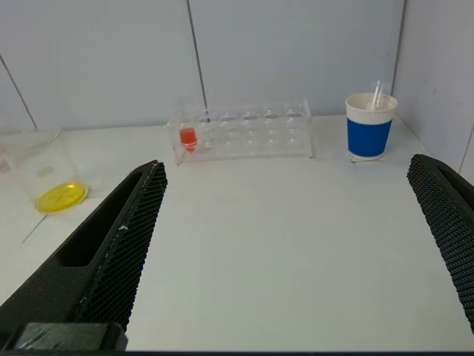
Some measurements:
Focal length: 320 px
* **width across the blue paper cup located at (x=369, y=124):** 2.5 inches
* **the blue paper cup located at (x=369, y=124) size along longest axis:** 4.3 inches
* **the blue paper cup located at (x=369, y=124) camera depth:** 19.0 inches
